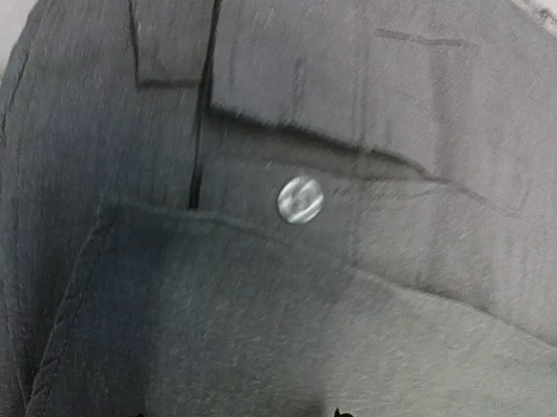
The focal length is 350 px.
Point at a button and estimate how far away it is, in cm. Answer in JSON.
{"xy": [300, 198], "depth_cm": 10.8}
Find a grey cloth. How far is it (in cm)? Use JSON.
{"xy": [402, 310], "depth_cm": 11.7}
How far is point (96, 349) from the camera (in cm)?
10.2
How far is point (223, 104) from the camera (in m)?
0.10
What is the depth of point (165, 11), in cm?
9.6
